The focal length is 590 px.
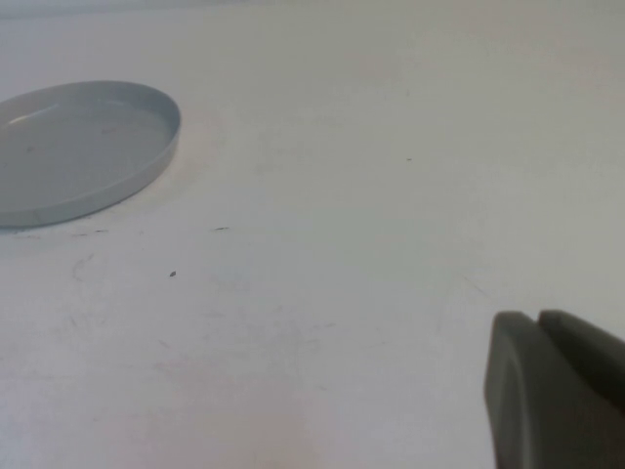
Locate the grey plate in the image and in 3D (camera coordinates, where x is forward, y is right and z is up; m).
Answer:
[77,146], at (0.475, -0.185, 0.081)

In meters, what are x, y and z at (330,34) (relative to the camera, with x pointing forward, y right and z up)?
(0.634, 0.021, 0.226)

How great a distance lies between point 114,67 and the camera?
599 mm

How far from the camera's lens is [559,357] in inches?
3.73

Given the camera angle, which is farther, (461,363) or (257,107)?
(257,107)

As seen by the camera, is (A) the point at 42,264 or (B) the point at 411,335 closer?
(B) the point at 411,335

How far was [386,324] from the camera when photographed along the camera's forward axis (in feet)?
1.025

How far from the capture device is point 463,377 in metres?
0.285

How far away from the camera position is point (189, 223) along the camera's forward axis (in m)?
0.391

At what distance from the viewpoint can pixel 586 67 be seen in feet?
1.759

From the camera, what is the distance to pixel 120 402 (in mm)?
285

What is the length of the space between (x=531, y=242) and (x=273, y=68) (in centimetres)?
32.4

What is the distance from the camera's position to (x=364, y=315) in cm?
31.9

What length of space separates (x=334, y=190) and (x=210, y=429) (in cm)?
19.7

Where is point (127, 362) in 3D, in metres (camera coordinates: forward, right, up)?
(0.304, -0.093, -0.059)

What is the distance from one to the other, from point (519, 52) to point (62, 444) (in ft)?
1.684

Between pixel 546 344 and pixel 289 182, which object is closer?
pixel 546 344

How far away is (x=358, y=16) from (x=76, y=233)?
430mm
